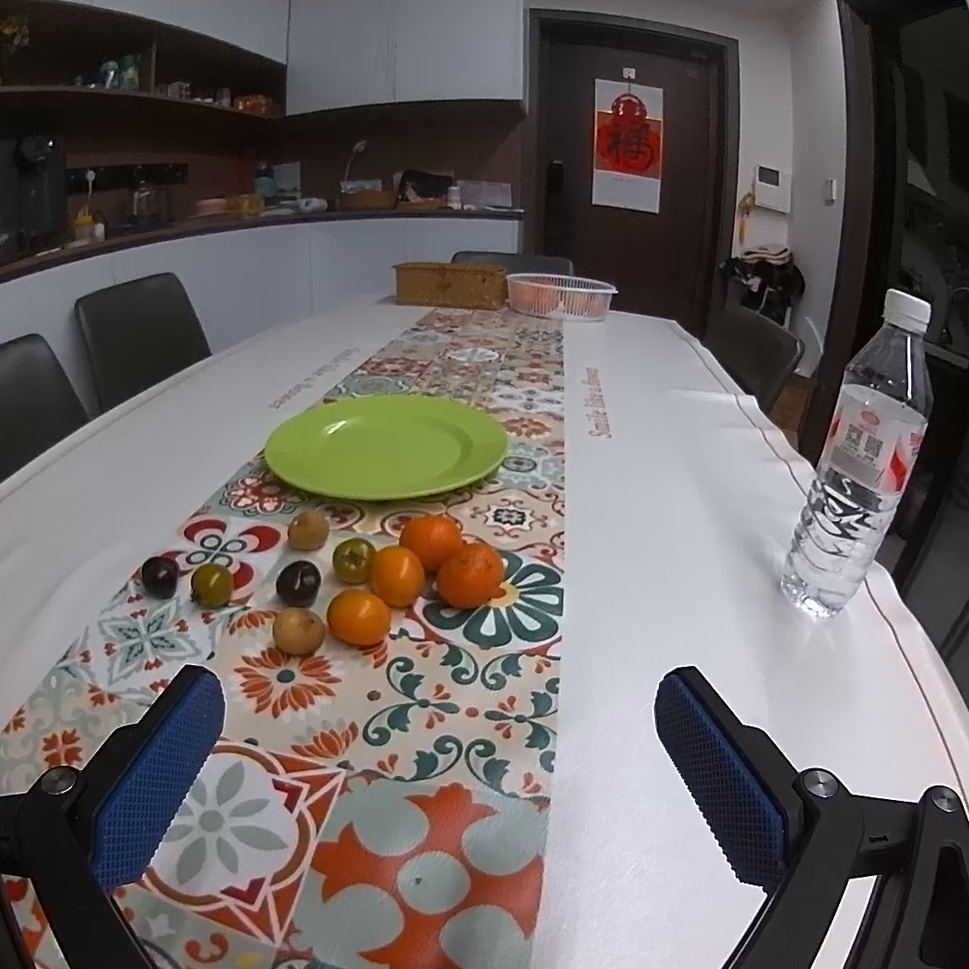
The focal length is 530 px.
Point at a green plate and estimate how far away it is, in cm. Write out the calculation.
Location: (382, 446)
Edges: (264, 451), (506, 444)
Apparent span = sqrt((506 - 264)**2 + (451 - 444)**2) = 242 px
Physical span ~ 21.7 cm
Distance = focal length * physical span / apparent span = 530 * 21.7 / 242 = 47.5 cm
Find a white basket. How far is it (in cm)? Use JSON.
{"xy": [539, 295], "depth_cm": 108.1}
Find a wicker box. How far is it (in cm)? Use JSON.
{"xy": [420, 284], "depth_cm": 116.7}
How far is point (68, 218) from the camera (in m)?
1.16
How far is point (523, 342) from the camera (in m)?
0.88
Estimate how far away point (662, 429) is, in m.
0.57
